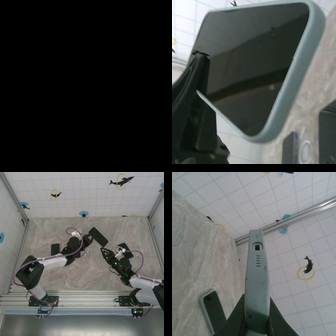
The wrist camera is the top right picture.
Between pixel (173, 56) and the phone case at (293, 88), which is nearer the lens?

The phone case at (293, 88)

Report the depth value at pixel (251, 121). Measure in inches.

Roughly 3.7 in

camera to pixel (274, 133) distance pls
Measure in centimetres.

Roughly 8.8 cm

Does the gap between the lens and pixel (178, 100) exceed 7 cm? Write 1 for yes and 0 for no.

1

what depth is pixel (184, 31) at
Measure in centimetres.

Roughly 74.6 cm

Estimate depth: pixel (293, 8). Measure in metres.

Roughly 0.096 m

